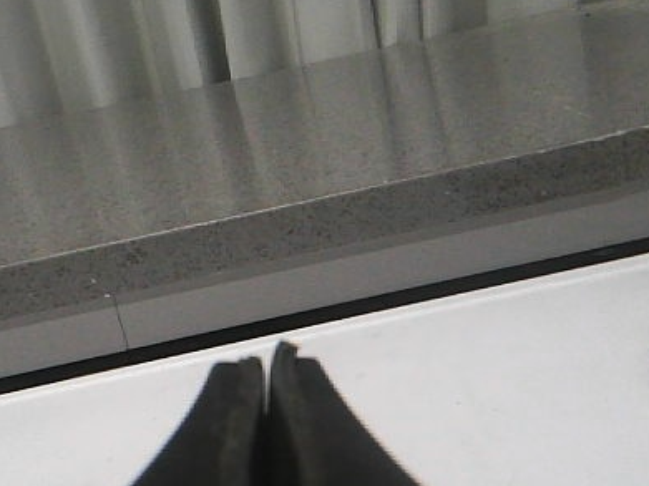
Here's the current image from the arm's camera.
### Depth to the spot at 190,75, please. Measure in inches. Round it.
45

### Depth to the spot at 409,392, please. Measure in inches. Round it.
19

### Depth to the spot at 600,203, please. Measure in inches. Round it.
23

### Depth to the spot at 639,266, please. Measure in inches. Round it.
23

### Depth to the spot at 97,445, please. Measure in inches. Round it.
19

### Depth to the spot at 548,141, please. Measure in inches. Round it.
23

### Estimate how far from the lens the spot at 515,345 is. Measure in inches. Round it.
21

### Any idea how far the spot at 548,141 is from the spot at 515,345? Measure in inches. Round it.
6

